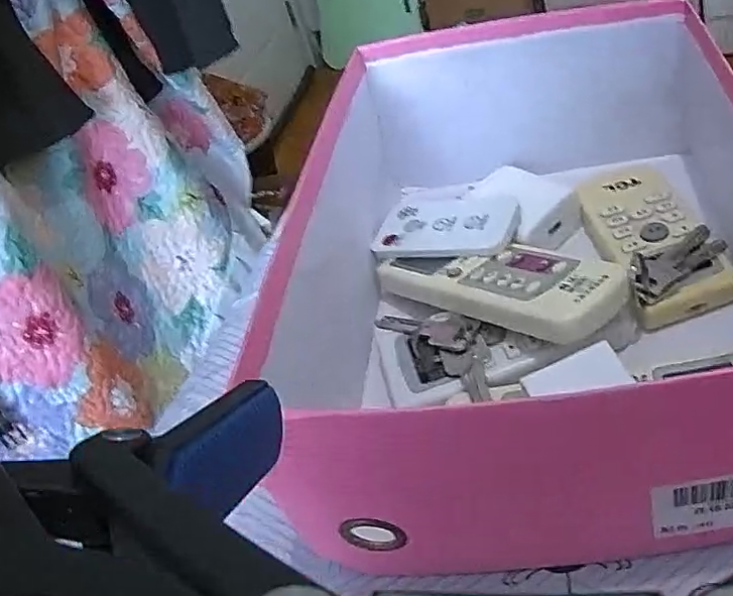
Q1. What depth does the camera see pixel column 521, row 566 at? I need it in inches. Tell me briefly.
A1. From the lens, pixel column 521, row 566 is about 10.5 inches away.

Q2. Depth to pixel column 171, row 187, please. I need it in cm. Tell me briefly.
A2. Pixel column 171, row 187 sits 117.0 centimeters from the camera.

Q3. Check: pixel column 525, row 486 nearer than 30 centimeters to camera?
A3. yes

